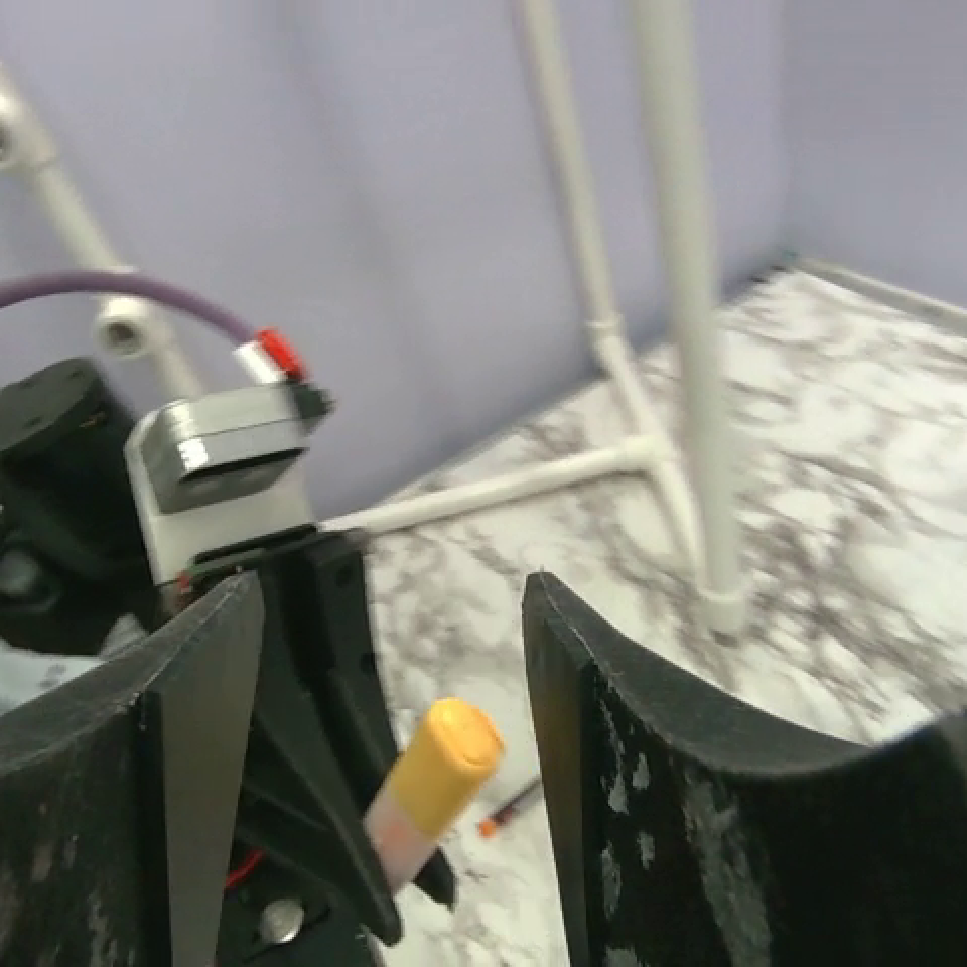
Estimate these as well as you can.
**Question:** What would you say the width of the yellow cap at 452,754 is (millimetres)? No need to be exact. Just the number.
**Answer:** 21

